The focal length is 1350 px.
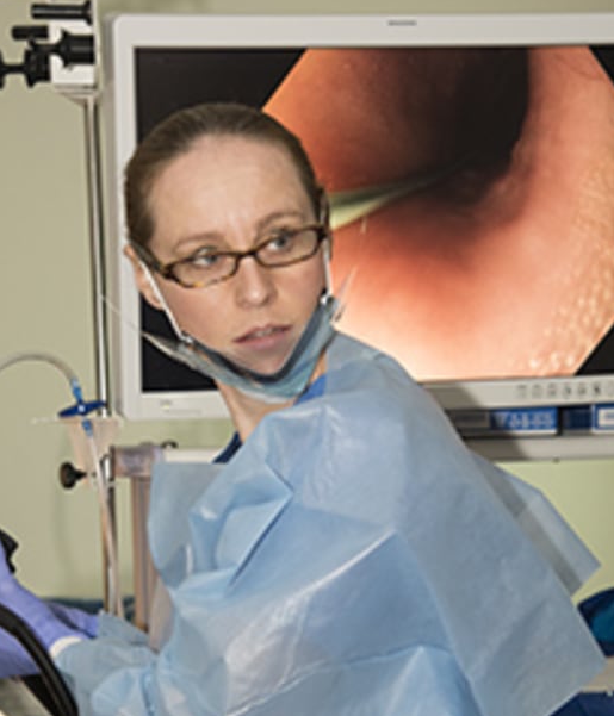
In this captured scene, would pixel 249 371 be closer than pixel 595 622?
Yes

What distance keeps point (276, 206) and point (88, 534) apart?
1605 millimetres

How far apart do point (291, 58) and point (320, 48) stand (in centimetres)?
4

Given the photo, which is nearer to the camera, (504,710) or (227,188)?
(504,710)

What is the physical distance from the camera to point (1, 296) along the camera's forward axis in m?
2.82

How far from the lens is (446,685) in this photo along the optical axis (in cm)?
116

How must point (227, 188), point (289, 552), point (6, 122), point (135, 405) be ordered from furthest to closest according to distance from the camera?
point (6, 122)
point (135, 405)
point (227, 188)
point (289, 552)

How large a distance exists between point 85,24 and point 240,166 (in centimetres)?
54

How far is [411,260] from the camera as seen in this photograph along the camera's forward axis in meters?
1.91

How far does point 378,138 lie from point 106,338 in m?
0.47

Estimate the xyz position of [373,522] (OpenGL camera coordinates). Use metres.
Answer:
(0.06, -0.14, -1.13)

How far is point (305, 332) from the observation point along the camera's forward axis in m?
1.40

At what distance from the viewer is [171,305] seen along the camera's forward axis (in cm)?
148

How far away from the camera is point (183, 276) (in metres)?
1.44

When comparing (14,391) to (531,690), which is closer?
(531,690)

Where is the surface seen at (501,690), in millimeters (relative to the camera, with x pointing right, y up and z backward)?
(168, -288, -1158)

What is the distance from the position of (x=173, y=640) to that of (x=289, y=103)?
909 millimetres

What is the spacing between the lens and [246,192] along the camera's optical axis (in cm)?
140

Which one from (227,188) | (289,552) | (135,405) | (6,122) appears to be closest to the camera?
(289,552)

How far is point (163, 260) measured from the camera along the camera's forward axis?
1.46 meters

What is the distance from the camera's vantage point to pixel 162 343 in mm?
1469

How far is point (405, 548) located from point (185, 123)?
554 mm

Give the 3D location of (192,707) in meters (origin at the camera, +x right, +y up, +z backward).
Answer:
(-0.10, -0.30, -1.13)
